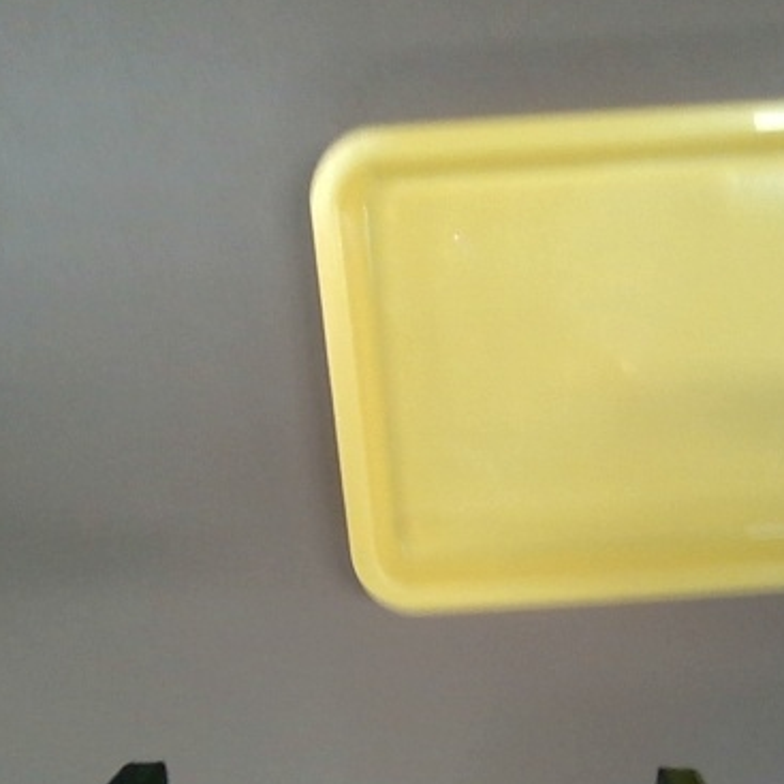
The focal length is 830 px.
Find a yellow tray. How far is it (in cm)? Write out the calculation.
Location: (633, 342)
Edges: (631, 112), (661, 594)
Size in the image = √((661 − 631)² + (594 − 112)²) = 483 px
Real size ≈ 26.4 cm
Depth = focal length × real size / size in the image = 830 × 26.4 / 483 = 45.4 cm
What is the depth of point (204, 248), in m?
0.452
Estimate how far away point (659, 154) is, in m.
0.435
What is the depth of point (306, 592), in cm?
51.2
